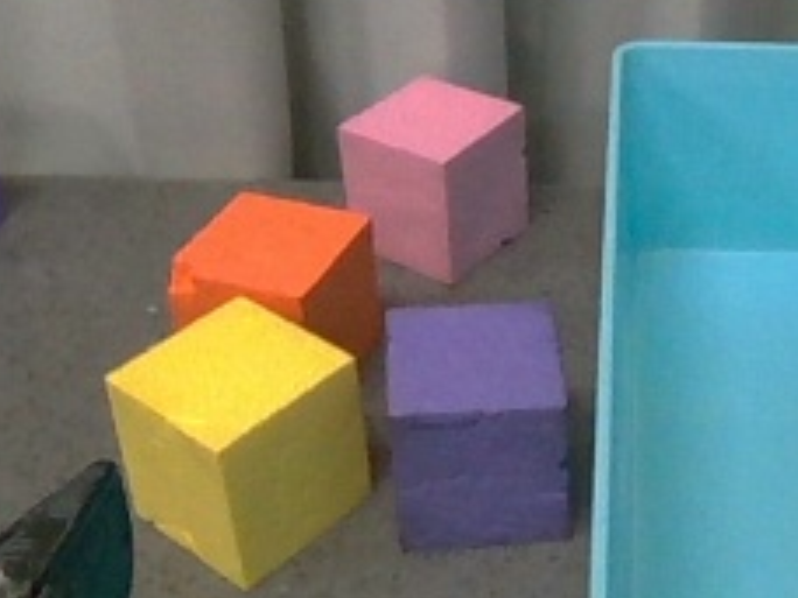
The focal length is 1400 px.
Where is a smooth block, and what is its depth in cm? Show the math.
Position in the image: (439, 152)
Edge pixels: (434, 78), (434, 278)
Size in pixels = 278 − 78 = 200 px
True size ≈ 9.2 cm
Depth = focal length × true size / size in pixels = 1400 × 9.2 / 200 = 64.4 cm
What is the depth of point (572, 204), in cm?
67.0
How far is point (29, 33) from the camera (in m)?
0.67
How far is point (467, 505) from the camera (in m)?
0.46
